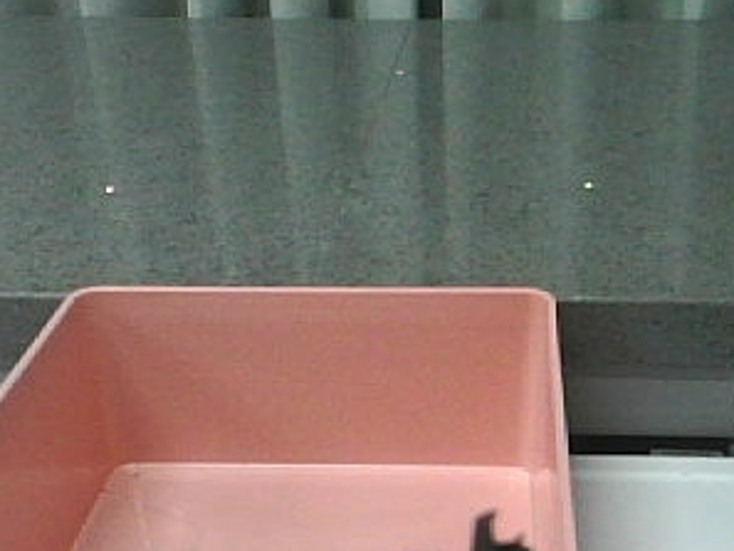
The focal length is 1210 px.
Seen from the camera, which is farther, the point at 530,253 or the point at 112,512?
the point at 530,253

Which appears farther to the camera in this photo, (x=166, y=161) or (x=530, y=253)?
(x=166, y=161)

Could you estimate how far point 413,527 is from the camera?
0.59 m

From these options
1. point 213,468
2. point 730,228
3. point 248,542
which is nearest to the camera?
point 248,542

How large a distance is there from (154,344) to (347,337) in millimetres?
98

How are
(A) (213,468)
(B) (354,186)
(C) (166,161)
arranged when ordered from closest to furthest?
(A) (213,468) < (B) (354,186) < (C) (166,161)

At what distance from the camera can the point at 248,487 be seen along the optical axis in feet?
2.05

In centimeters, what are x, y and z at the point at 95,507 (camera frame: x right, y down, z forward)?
(-13.5, 11.6, 61.4)

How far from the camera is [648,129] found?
860 millimetres

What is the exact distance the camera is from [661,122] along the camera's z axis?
0.88m

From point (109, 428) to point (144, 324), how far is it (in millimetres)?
63

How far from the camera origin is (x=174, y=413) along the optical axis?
637 millimetres

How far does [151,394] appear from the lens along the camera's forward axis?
0.63 m

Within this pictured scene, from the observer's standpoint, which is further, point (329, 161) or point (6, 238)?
point (329, 161)

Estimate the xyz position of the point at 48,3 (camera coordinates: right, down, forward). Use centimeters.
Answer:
(-32.7, -27.9, 129.4)

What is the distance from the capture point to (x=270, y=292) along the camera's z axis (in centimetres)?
60.5

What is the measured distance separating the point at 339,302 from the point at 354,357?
0.101 feet

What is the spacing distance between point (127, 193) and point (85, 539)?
0.825 ft

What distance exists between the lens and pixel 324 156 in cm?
82.9

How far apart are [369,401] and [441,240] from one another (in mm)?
114

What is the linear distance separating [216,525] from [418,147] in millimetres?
339

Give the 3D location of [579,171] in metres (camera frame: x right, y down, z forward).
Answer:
(0.138, -0.067, 0.785)

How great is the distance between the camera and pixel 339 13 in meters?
1.26
